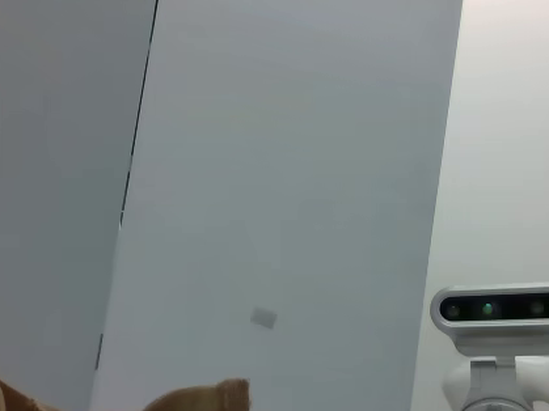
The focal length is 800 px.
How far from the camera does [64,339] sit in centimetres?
71.7

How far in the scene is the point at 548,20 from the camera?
140.0 centimetres

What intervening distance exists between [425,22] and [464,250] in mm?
421

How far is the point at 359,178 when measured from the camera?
0.915 m

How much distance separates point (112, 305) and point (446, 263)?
64.5cm

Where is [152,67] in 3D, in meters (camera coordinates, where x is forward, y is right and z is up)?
(0.773, -0.118, 0.134)

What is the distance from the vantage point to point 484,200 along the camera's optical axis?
4.217 ft

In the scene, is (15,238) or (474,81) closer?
(15,238)

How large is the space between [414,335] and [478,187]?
40.0 centimetres

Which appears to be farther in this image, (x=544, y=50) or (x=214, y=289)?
(x=544, y=50)

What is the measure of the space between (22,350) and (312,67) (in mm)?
426

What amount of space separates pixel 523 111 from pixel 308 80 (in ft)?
1.949

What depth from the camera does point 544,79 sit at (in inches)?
53.94

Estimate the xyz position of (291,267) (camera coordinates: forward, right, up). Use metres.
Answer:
(0.860, 0.018, -0.067)

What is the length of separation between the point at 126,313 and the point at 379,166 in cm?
34.9

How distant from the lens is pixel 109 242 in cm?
75.6

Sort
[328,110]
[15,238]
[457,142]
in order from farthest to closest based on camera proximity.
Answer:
[457,142], [328,110], [15,238]

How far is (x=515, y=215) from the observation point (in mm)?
1311

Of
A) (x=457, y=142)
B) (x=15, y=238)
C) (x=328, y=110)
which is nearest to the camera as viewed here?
(x=15, y=238)

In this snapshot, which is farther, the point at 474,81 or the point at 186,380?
the point at 474,81

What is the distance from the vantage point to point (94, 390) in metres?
0.735

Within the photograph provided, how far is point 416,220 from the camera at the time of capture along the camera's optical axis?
965 mm

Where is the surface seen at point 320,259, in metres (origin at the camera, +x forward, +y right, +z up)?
(0.882, 0.051, -0.060)
